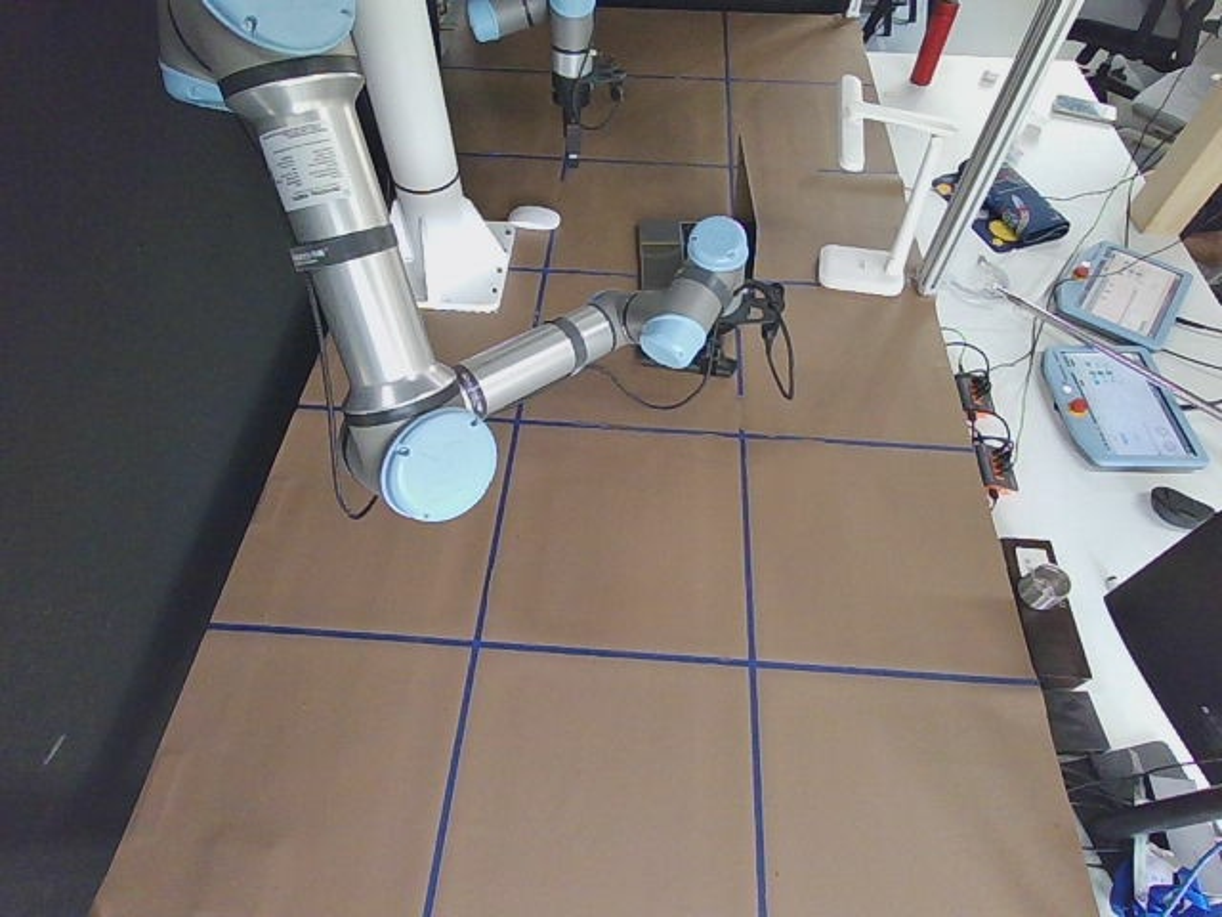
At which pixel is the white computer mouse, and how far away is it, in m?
(529, 216), 1.553 m
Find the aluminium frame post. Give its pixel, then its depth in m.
(1045, 31), 1.023 m
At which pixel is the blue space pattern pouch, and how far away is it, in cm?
(1012, 214), 172.0 cm
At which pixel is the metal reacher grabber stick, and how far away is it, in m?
(988, 279), 1.622 m
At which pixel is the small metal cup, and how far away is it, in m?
(1045, 585), 1.086 m
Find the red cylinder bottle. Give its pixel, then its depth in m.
(938, 31), 2.012 m
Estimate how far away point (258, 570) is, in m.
1.088
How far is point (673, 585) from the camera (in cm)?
107.8
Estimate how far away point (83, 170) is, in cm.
82.1
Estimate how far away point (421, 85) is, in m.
1.124
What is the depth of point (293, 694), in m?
0.983
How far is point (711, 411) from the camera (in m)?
1.269
